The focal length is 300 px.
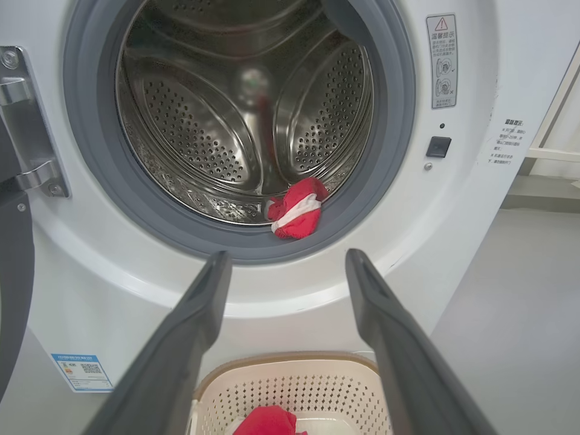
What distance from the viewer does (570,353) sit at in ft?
2.141

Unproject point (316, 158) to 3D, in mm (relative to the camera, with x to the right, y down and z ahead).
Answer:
(61, -131, 656)

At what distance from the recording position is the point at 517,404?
54.7cm

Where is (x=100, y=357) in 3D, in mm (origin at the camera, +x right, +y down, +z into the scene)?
(-279, 207, 423)

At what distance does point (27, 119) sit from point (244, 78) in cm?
40.7

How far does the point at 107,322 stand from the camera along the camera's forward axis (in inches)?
14.99

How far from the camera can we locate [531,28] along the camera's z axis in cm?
23.5

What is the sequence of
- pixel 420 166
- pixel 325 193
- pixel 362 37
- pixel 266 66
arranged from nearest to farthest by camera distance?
pixel 362 37 < pixel 420 166 < pixel 325 193 < pixel 266 66

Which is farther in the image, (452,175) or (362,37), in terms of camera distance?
(452,175)

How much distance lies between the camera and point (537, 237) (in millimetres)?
1063

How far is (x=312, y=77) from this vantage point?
0.554m

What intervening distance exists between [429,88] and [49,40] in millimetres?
332

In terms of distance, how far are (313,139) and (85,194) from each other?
452 millimetres

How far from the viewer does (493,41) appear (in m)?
0.242

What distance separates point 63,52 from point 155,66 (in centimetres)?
33.5

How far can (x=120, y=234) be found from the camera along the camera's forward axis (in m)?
0.328

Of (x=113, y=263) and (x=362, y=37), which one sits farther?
(x=113, y=263)

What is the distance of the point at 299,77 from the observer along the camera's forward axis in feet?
1.825

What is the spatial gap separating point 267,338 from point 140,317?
174mm

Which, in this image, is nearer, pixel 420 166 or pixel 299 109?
pixel 420 166

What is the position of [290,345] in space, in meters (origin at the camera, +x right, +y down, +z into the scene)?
(0.002, 0.194, 0.443)

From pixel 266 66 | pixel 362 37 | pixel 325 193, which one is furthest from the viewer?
pixel 266 66

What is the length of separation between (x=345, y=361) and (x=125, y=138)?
0.430m
